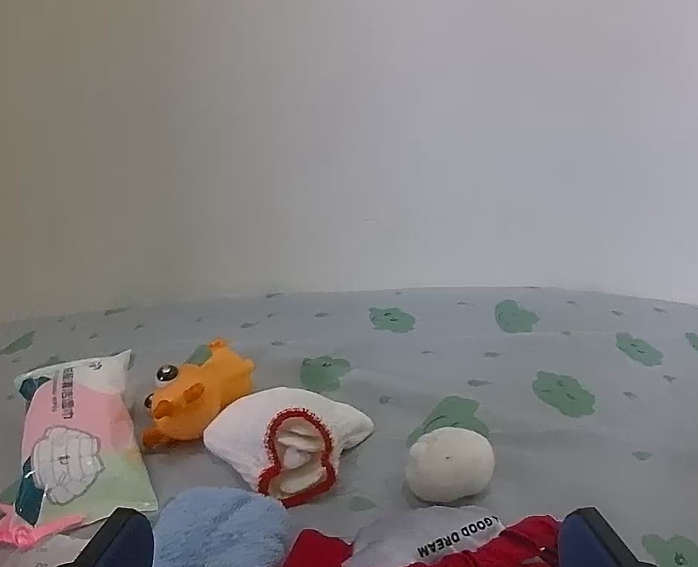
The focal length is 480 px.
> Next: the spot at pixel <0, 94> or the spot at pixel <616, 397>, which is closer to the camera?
The spot at pixel <616, 397> sits closer.
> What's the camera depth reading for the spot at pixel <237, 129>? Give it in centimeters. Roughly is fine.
Roughly 50 cm from the viewpoint.
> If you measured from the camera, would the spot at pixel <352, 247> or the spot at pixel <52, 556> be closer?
The spot at pixel <52, 556>.
